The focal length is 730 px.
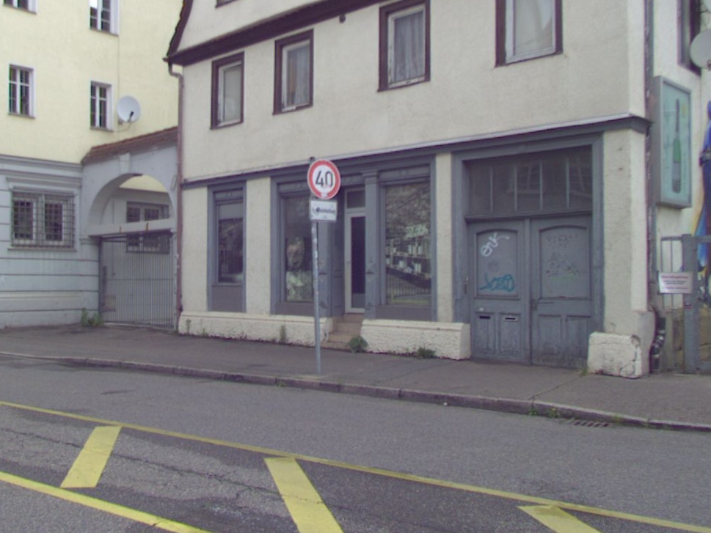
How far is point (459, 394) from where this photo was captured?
31.7 ft

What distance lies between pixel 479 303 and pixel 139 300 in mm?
12166

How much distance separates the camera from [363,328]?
47.3ft

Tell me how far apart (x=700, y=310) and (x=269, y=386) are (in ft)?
20.7

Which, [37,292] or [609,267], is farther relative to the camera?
[37,292]

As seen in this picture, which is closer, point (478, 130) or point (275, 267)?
point (478, 130)

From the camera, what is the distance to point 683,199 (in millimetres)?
12547

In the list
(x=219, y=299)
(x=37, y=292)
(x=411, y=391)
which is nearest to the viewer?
(x=411, y=391)

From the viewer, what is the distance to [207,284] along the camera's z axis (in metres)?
16.6

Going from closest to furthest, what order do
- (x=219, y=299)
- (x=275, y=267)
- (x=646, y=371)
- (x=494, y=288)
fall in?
(x=646, y=371) → (x=494, y=288) → (x=275, y=267) → (x=219, y=299)

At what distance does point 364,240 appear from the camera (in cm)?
1474

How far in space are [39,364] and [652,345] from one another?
32.7 feet

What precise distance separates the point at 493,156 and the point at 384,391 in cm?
472

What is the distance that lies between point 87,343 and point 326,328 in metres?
5.45

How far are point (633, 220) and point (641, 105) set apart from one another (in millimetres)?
1688

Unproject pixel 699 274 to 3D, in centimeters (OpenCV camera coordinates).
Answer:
(487, 11, 1175)

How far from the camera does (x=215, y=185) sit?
16500mm

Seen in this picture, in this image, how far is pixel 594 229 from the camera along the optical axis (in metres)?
11.9

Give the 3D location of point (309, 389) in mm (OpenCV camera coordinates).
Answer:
(-678, 1713, 10555)

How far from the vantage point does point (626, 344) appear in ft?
37.0

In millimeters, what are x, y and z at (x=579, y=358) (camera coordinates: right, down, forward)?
(3323, 1360, 12039)

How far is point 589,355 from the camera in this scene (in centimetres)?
1200

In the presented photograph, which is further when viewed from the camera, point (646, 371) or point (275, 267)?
point (275, 267)
